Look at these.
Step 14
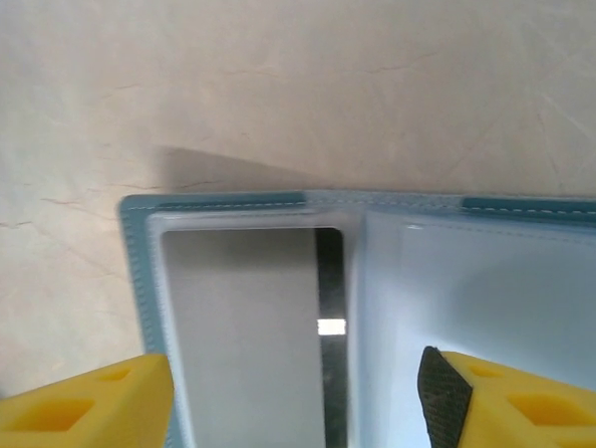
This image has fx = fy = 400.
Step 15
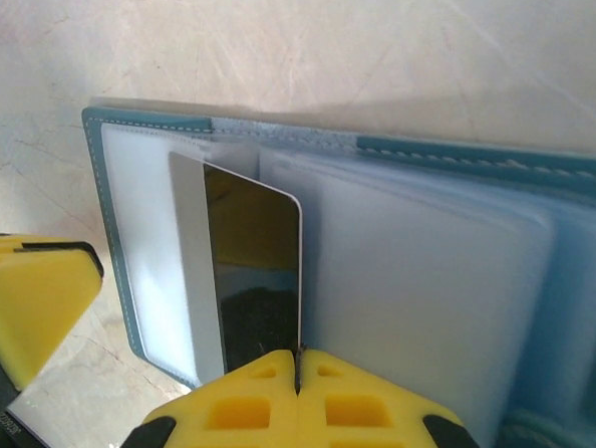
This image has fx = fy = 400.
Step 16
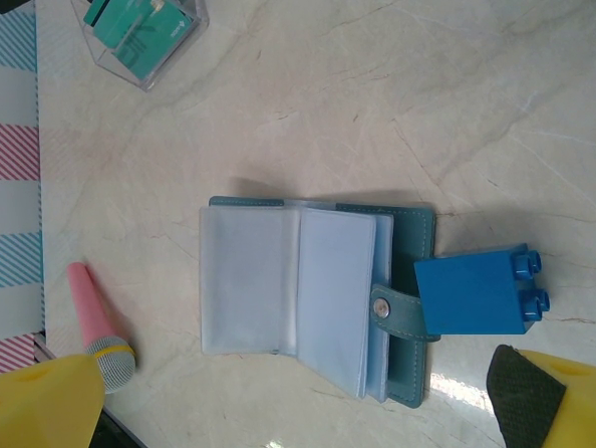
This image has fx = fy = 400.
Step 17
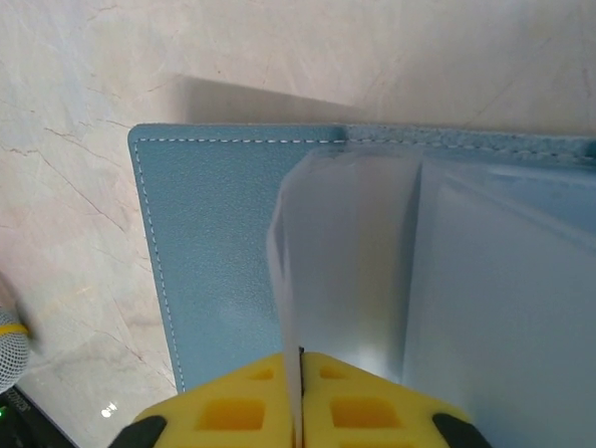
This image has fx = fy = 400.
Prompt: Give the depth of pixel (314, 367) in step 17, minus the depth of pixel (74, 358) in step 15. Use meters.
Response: -0.134 m

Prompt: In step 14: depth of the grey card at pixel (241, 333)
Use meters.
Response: 0.125 m

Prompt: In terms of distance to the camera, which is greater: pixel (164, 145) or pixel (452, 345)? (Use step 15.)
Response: Pixel (164, 145)

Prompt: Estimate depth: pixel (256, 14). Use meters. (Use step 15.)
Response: 0.090 m

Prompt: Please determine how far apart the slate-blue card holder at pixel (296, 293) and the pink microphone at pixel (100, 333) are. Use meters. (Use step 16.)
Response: 0.278 m

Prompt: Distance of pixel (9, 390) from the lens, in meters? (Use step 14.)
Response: 0.221 m

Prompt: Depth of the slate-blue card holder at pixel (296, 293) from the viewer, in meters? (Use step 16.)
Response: 0.243 m

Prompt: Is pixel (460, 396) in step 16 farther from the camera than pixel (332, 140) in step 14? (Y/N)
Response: Y

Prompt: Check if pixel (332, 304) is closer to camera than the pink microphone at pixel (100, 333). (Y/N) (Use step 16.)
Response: Y

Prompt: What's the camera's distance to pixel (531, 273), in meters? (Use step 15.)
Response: 0.068 m

